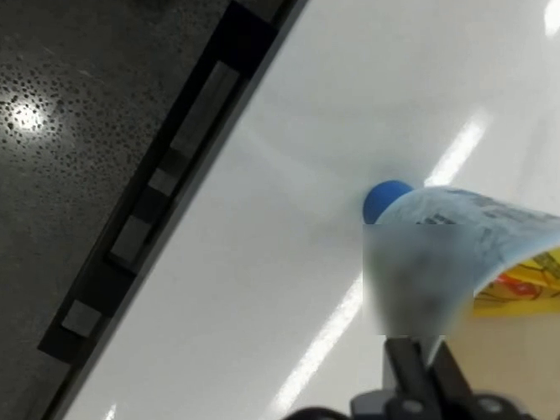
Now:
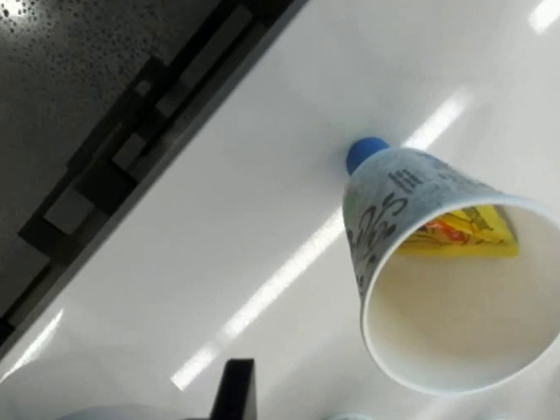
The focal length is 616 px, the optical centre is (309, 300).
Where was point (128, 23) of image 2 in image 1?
[129, 112]
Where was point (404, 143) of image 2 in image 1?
[427, 182]
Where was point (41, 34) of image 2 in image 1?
[47, 139]
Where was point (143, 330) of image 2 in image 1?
out of view
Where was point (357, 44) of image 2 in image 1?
[351, 74]
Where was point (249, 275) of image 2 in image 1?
[275, 366]
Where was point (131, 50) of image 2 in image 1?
[136, 138]
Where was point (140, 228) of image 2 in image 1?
[137, 334]
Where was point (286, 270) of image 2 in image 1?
[317, 353]
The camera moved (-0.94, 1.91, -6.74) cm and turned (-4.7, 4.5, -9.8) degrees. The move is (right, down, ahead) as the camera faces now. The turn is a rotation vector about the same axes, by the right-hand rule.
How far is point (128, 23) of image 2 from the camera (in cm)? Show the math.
In image 1: (129, 112)
Lens distortion: small
Corrected for the turn = (129, 112) rotated by (4.7, -4.5, 9.8) degrees = (110, 16)
Parallax in x = 110 − 128 = -18 px
Pixels from centre = 110 − 309 = -199 px
Depth = (focal length × move right − pixels from centre × move ahead) / parallax = (616 × (-0.94) − (-199) × (-6.74)) / (-18) = (-579.04 − 1341.26) / (-18) = -1920.3 / (-18) = 106.7 cm
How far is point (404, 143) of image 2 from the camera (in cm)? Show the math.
In image 1: (427, 182)
Lens distortion: small
Corrected for the turn = (427, 182) rotated by (4.7, -4.5, 9.8) degrees = (402, 149)
Parallax in y = 149 − 143 = 6 px, too small to triangulate
Depth ≈ 37.2 cm
